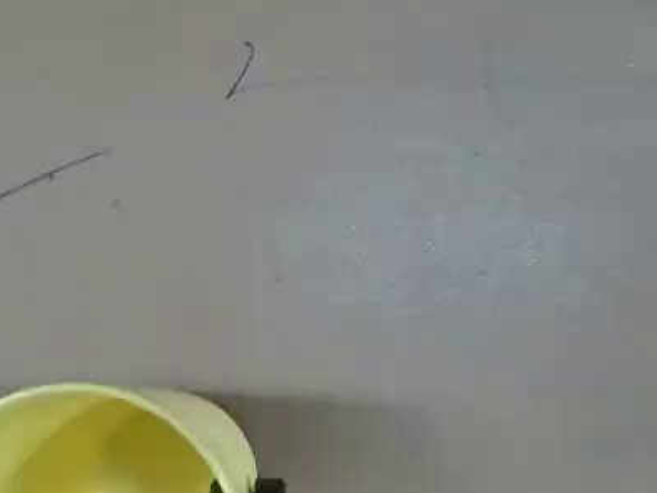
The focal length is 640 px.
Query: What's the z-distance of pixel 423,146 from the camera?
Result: It's 21.8cm away.
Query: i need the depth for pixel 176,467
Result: Roughly 19.6cm.
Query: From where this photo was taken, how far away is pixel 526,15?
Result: Close to 22.5cm.
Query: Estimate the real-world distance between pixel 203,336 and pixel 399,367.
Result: It's about 6.5cm.
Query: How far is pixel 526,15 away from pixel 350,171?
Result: About 8.0cm, straight-line.
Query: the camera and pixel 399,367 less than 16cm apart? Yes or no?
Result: no
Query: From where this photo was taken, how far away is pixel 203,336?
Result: That's 20.7cm.
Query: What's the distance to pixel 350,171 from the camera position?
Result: Approximately 21.6cm.
